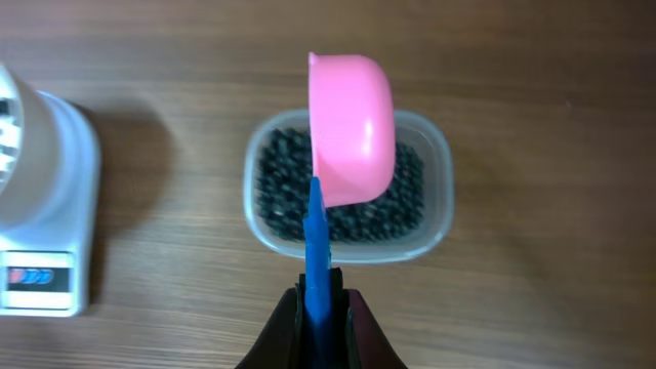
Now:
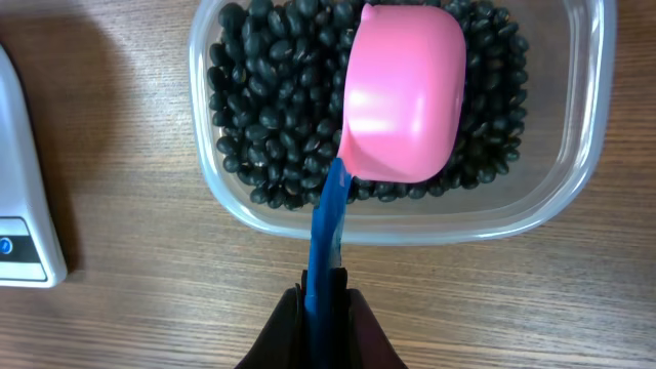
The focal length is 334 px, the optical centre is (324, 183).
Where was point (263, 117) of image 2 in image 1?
[285, 187]
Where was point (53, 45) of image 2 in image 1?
[131, 136]
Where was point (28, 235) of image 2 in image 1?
[70, 267]
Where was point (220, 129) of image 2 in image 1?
[259, 192]
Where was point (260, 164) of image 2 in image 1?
[280, 213]
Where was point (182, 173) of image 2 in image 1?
[207, 228]
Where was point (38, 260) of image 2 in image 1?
[70, 290]
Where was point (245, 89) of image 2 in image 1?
[275, 172]
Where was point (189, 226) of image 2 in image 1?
[202, 267]
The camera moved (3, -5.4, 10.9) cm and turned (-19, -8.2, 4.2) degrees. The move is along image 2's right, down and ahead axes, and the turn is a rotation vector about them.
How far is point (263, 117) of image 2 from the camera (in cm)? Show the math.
Same point in image 1: (285, 187)
Lens distortion: small
Corrected for the turn = (285, 187) rotated by (19, 8.2, -4.2) degrees = (329, 74)
Shift in x = 329 - 263 = 66 px
Pixels from centre = 329 - 324 = 5 px
Depth = (focal length · move right - pixels from centre · move ahead) / shift = (334 · 3 - 5 · 10.9) / 66 = (1002 - 54.5) / 66 = 947.5 / 66 = 14.4 cm
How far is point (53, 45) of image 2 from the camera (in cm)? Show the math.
Same point in image 1: (131, 136)
Lens distortion: small
Corrected for the turn = (131, 136) rotated by (19, 8.2, -4.2) degrees = (168, 35)
Shift in x = 168 - 53 = 115 px
Pixels from centre = 168 - 324 = -156 px
Depth = (focal length · move right - pixels from centre · move ahead) / shift = (334 · 3 - (-156) · 10.9) / 115 = (1002 - (-1700.4)) / 115 = 2702.4 / 115 = 23.5 cm
